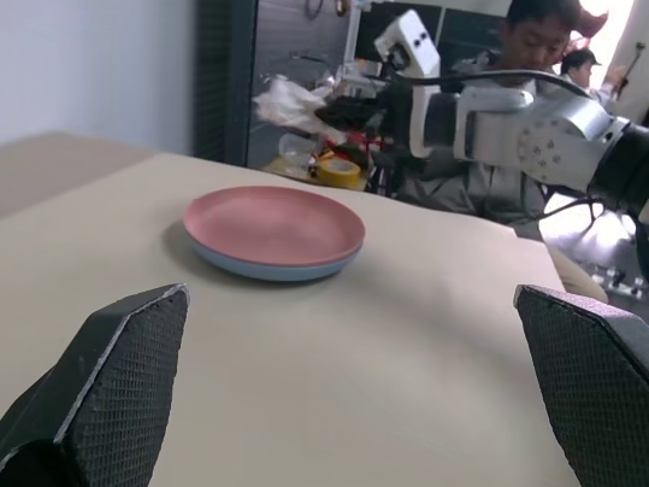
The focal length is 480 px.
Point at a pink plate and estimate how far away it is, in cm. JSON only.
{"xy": [269, 226], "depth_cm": 55.4}
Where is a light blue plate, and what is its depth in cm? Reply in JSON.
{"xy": [242, 268], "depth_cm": 43.7}
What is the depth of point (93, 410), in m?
0.062
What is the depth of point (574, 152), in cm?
36.0
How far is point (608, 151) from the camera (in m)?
0.352
